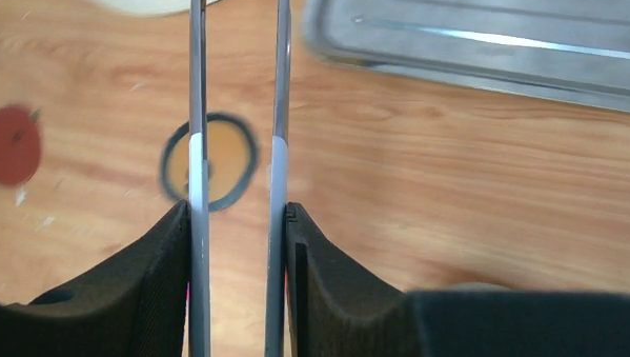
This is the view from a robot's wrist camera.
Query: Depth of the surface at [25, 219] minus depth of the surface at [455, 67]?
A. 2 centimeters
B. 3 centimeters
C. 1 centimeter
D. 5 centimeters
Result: D
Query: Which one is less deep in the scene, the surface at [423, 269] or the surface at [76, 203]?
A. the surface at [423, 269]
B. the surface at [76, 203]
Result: A
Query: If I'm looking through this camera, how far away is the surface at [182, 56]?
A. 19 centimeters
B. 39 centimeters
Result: B
